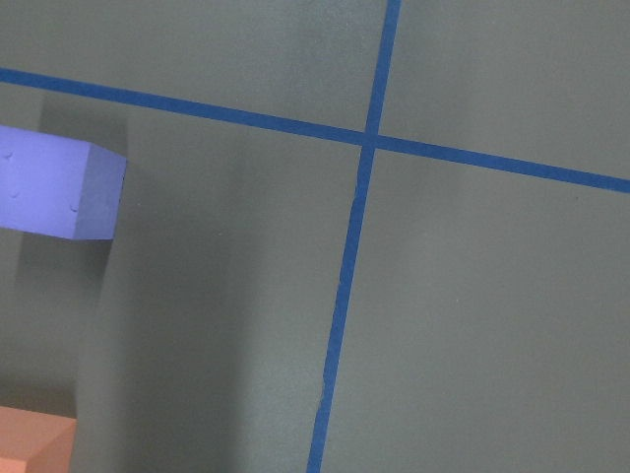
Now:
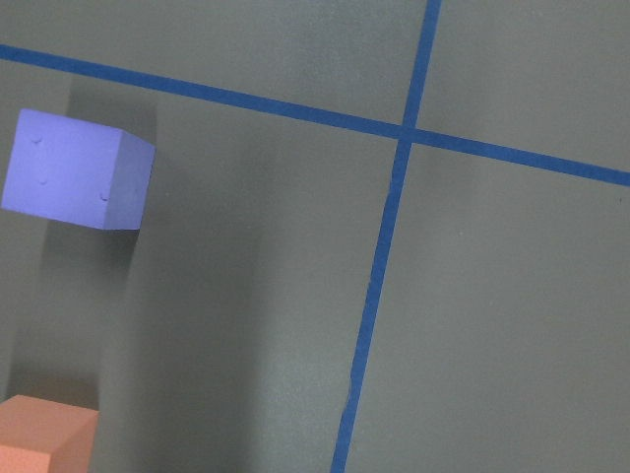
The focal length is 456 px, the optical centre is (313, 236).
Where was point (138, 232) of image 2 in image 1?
[111, 241]
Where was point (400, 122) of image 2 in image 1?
[362, 129]
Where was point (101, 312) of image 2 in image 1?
[77, 322]
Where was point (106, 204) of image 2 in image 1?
[76, 215]
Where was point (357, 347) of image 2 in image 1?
[329, 347]
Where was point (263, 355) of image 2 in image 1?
[237, 358]
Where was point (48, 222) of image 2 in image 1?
[22, 235]
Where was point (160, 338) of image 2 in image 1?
[136, 345]
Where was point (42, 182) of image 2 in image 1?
[13, 196]
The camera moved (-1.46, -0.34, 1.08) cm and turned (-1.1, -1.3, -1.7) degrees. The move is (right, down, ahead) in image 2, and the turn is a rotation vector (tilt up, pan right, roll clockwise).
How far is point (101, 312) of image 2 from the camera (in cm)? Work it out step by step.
Same point in image 1: (77, 322)
Lens distortion: small
With the camera's turn undone = (77, 322) rotated by (1.1, 1.3, 1.7) degrees = (88, 305)
Disparity in x = 88 − 101 = -13 px
Pixels from centre = 88 − 313 = -225 px
Depth = (focal length × move right − pixels from centre × move ahead) / disparity = (456 × (-1.46) − (-225) × 1.08) / (-13) = (-665.76 − (-243)) / (-13) = -422.76 / (-13) = 32.5 cm
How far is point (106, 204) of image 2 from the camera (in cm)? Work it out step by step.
Same point in image 1: (76, 215)
Lens distortion: small
With the camera's turn undone = (76, 215) rotated by (1.1, 1.3, 1.7) degrees = (90, 200)
Disparity in x = 90 − 106 = -16 px
Pixels from centre = 90 − 313 = -223 px
Depth = (focal length × move right − pixels from centre × move ahead) / disparity = (456 × (-1.46) − (-223) × 1.08) / (-16) = (-665.76 − (-240.84)) / (-16) = -424.92 / (-16) = 26.6 cm
